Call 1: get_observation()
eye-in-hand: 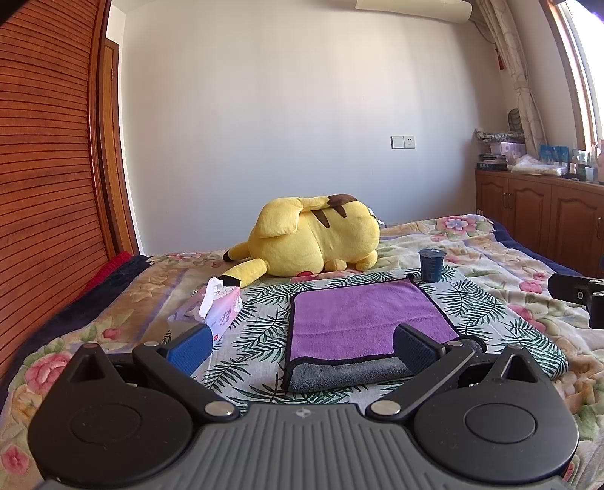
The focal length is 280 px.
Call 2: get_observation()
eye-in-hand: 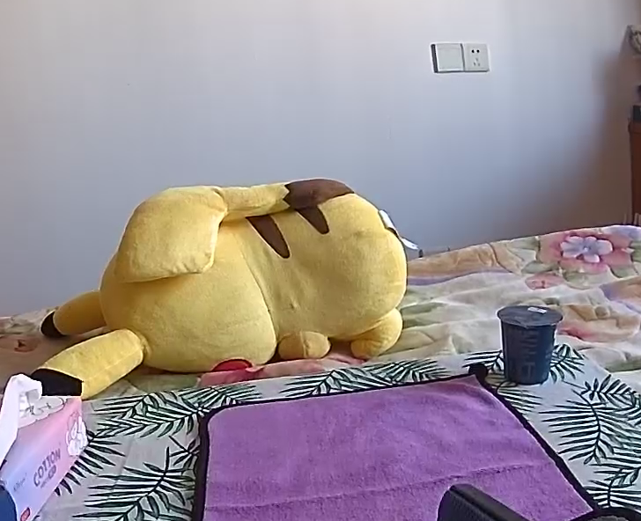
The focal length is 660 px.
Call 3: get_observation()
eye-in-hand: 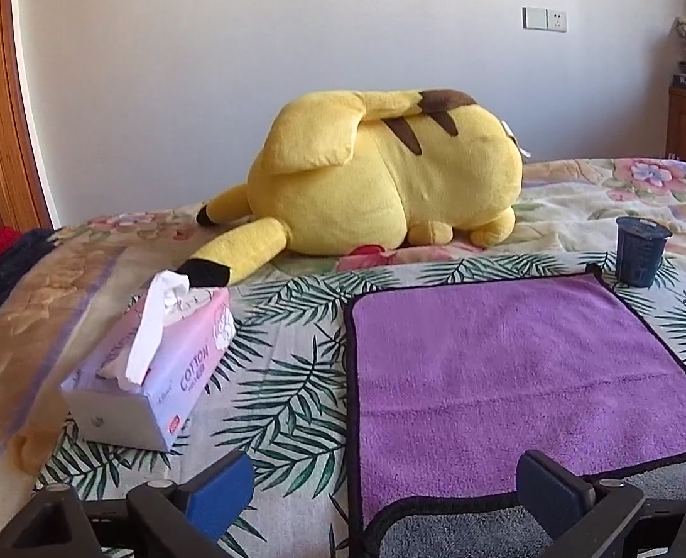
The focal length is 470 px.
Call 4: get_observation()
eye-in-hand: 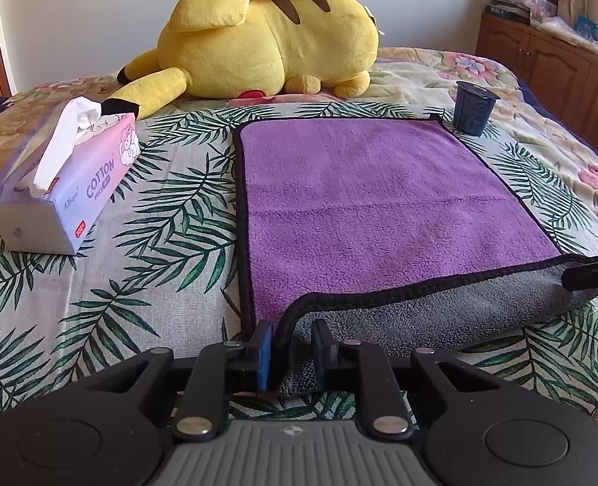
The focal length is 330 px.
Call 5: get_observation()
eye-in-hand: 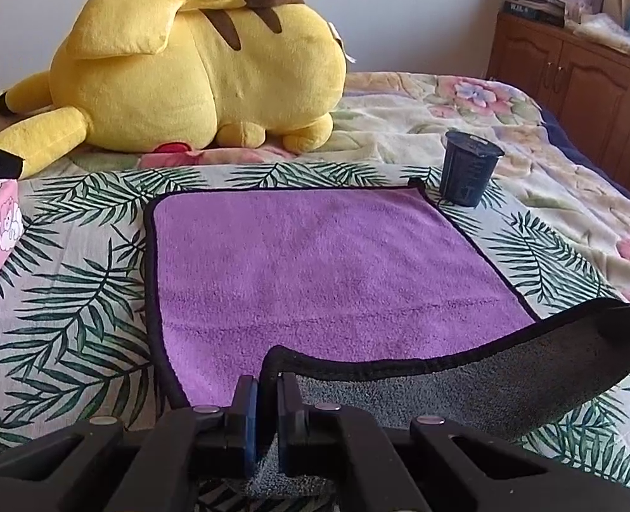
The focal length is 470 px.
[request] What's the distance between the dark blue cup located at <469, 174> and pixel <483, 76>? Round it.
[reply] 159 cm.
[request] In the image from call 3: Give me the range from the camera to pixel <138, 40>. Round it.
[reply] 138 cm.
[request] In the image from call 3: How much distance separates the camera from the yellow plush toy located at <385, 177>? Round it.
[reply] 60 cm.
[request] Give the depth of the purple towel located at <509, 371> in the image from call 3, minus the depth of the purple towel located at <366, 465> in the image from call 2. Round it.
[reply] -16 cm.
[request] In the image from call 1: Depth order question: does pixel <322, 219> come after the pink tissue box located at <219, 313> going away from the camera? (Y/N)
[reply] Y.
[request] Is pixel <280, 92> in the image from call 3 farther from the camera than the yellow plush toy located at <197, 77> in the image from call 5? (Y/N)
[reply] Y.
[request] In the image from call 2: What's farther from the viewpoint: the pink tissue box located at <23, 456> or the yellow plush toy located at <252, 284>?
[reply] The yellow plush toy.
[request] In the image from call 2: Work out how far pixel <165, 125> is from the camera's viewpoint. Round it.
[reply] 171 cm.
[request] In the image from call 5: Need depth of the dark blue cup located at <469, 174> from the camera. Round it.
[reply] 47 cm.
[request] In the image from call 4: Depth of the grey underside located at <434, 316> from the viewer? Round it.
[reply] 18 cm.
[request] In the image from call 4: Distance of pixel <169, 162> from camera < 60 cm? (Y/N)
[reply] Y.
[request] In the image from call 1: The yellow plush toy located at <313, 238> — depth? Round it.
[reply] 78 cm.
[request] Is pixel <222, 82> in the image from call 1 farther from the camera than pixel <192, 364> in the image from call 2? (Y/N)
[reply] Y.
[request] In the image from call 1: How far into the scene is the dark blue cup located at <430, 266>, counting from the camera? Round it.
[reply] 60 cm.
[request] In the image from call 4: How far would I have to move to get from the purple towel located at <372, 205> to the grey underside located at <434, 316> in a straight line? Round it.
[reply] 11 cm.
